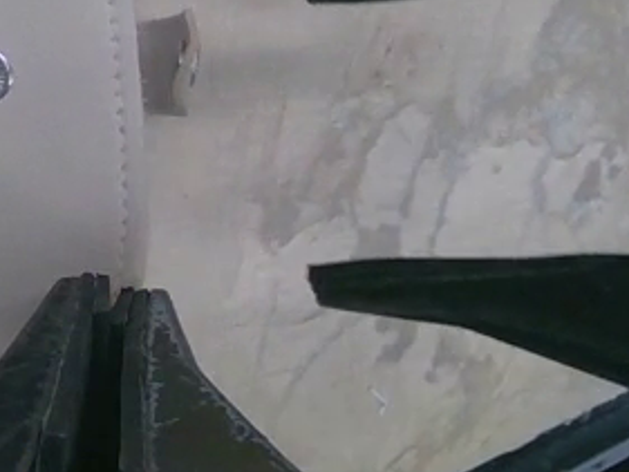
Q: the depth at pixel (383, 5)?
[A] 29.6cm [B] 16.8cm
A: [A] 29.6cm
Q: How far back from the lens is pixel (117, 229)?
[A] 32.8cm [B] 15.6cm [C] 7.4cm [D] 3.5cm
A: [B] 15.6cm
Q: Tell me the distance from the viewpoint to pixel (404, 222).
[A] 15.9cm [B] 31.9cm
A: [B] 31.9cm
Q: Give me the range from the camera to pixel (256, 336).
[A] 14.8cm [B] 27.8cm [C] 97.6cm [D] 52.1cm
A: [B] 27.8cm
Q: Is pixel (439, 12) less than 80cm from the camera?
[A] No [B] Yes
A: [B] Yes
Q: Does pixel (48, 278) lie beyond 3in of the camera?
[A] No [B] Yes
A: [B] Yes
